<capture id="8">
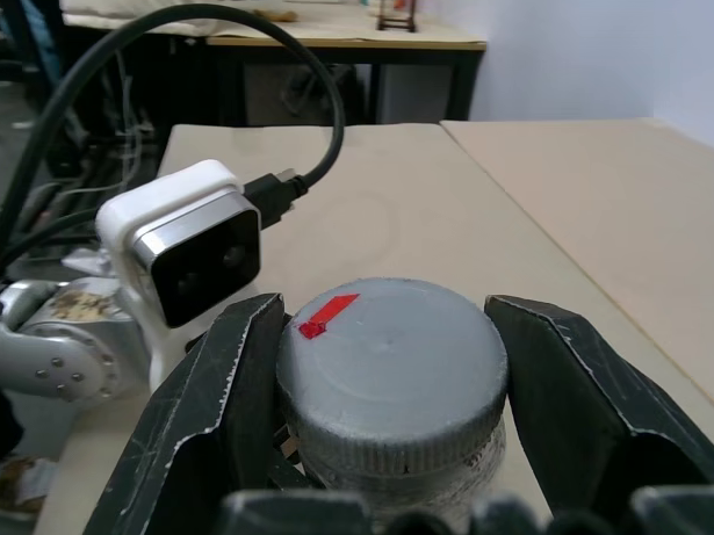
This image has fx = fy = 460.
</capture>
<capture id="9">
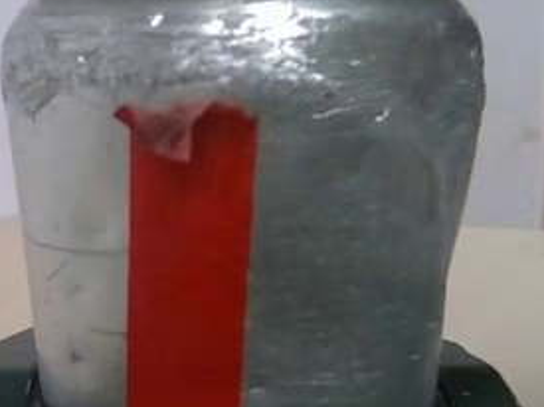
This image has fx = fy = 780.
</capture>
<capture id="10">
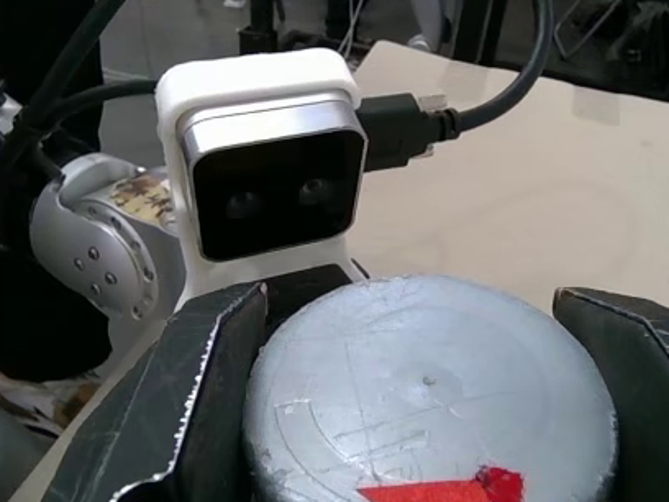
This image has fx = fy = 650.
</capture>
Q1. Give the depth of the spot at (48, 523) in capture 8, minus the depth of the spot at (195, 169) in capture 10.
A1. 76 mm

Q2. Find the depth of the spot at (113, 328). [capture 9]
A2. about 62 mm

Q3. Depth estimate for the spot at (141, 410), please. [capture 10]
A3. about 65 mm

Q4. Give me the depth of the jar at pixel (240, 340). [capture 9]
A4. about 62 mm

